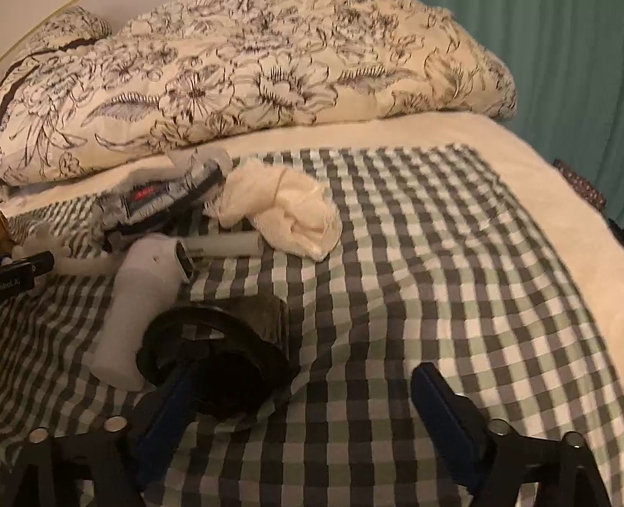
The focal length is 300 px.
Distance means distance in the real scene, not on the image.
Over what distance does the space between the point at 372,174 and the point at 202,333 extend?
7.78 inches

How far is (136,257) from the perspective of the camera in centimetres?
16.7

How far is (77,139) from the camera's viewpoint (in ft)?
1.080

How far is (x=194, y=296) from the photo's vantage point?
7.26 inches

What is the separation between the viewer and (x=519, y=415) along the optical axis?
104mm

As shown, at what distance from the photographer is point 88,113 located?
320 mm

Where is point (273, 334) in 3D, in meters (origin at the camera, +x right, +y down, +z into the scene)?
(-0.017, 0.035, 0.128)

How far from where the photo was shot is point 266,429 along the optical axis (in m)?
0.118

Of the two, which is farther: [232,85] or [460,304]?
[232,85]

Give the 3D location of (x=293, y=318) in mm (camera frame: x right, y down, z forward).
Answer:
(-10, 36, 166)

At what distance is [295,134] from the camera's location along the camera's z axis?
369mm

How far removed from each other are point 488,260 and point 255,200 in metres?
0.154

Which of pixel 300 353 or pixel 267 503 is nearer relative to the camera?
pixel 267 503

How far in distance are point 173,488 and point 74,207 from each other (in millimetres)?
370

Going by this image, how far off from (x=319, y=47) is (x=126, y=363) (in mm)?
424

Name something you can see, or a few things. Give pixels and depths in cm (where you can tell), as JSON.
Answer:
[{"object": "flowered quilt", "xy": [235, 75], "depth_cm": 34.0}, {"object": "green curtain", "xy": [577, 51]}, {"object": "cream rag", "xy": [288, 211], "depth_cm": 18.9}]

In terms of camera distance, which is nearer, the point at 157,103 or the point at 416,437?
the point at 416,437

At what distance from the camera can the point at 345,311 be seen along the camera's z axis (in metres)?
0.159
